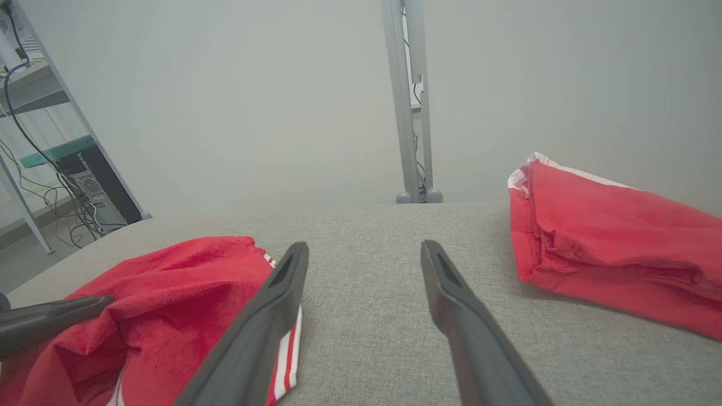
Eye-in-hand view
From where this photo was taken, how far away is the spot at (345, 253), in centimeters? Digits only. 30.9
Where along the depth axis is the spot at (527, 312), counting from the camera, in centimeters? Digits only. 20.2
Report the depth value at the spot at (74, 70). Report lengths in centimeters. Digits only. 76.7
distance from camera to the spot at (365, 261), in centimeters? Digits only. 28.9
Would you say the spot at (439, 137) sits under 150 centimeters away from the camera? yes
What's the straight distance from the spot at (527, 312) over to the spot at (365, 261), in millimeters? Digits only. 146
